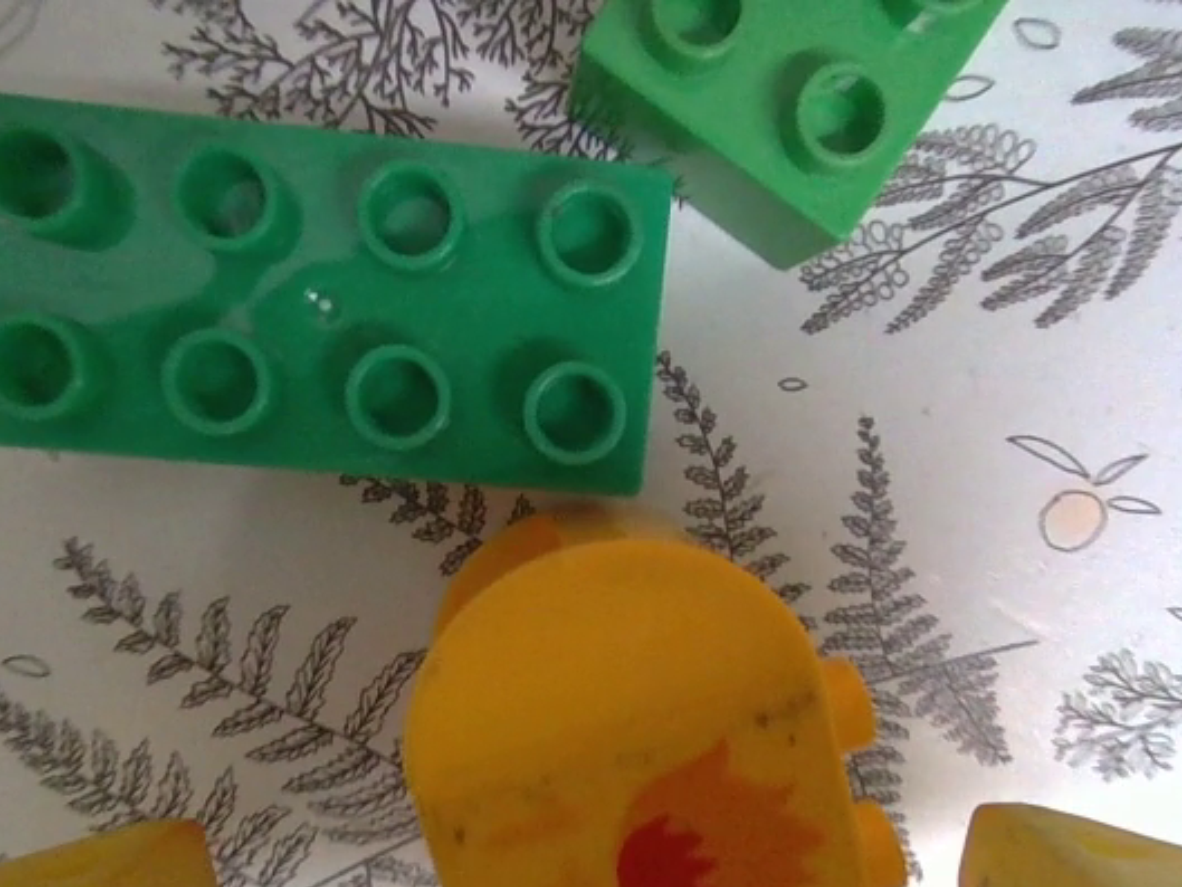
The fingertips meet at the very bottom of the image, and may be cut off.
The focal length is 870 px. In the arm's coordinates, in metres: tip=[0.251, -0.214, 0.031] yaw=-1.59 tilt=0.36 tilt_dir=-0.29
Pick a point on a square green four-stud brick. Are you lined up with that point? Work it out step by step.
Square green four-stud brick: pixel (787, 112)
Going straight down, the gripper lands at: (587, 856)
Gap right in the image: about 0.020 m
Gap up in the image: about 0.074 m
Image right, in the arm's axes = (cos(yaw), sin(yaw)) = (cos(-1.59), sin(-1.59)) = (-0.019, -1.000)
Image up, in the arm's axes = (-sin(yaw), cos(yaw)) = (1.000, -0.019)
Move = gap right * image right + gap up * image up = 0.020 * (-0.019, -1.000) + 0.074 * (1.000, -0.019) = (0.074, -0.021) m
New position = tip + move = (0.251, -0.214) + (0.074, -0.021) = (0.325, -0.235) m
Length of the move = sqrt(0.074^2 + (-0.021)^2) = 0.077 m
Lined up (within 0.02 m)? 0.077 >= 0.02, so no
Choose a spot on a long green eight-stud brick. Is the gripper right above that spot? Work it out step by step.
Long green eight-stud brick: pixel (307, 291)
Going straight down, the gripper lands at: (587, 856)
Gap right in the image: about -0.025 m
Gap up in the image: about 0.059 m
Image right, in the arm's axes = (cos(yaw), sin(yaw)) = (cos(-1.59), sin(-1.59)) = (-0.019, -1.000)
Image up, in the arm's axes = (-sin(yaw), cos(yaw)) = (1.000, -0.019)
Move = gap right * image right + gap up * image up = -0.025 * (-0.019, -1.000) + 0.059 * (1.000, -0.019) = (0.059, 0.024) m
New position = tip + move = (0.251, -0.214) + (0.059, 0.024) = (0.310, -0.190) m
Length of the move = sqrt(0.059^2 + 0.024^2) = 0.064 m
Lined up (within 0.02 m)? 0.064 >= 0.02, so no
